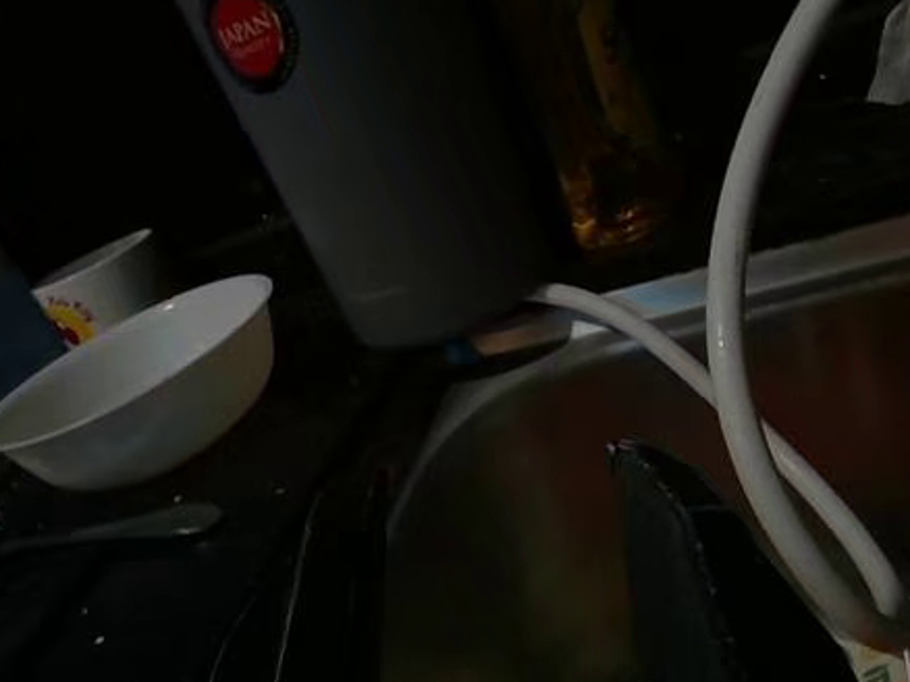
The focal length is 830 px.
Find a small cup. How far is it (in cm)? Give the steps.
Position in the image: (109, 285)
Edges: (50, 317), (156, 259)
Span in pixels = sqrt((156 - 50)^2 + (317 - 259)^2) = 121 px
Physical span ≈ 7.7 cm
Distance from the camera = focal length * physical span / span in pixels = 830 * 7.7 / 121 = 52.8 cm
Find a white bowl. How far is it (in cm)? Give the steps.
Position in the image: (131, 404)
Edges: (21, 465), (269, 326)
Span in pixels = sqrt((269 - 21)^2 + (465 - 326)^2) = 284 px
Physical span ≈ 12.7 cm
Distance from the camera = focal length * physical span / span in pixels = 830 * 12.7 / 284 = 37.1 cm
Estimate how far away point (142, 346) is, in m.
0.488
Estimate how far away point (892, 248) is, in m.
0.357
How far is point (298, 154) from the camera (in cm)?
38.3
